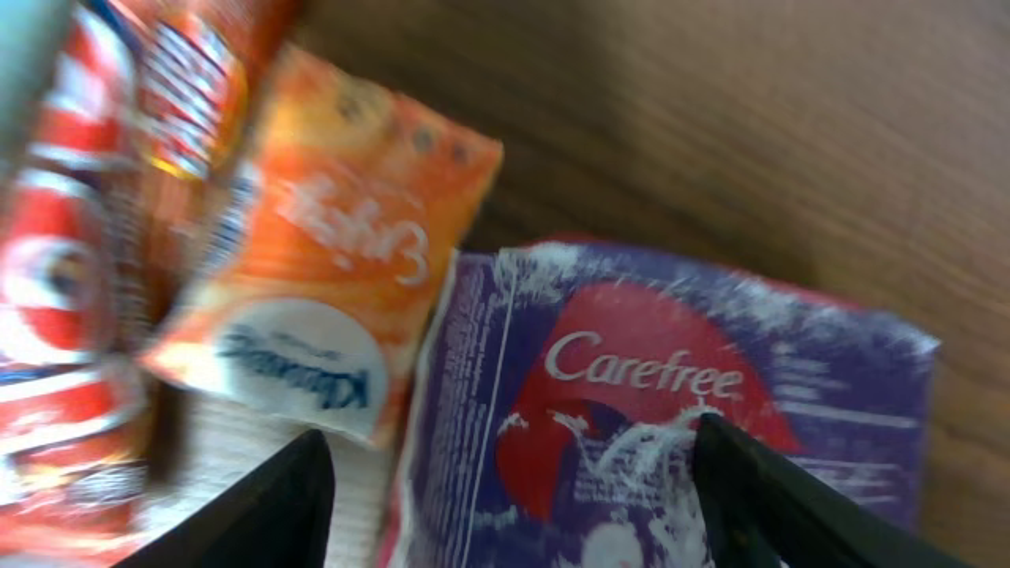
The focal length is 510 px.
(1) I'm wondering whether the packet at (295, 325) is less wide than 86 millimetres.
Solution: Yes.
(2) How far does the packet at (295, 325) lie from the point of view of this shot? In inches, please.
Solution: Around 3.8 inches.
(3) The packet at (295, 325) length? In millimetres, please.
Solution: Around 70 millimetres.
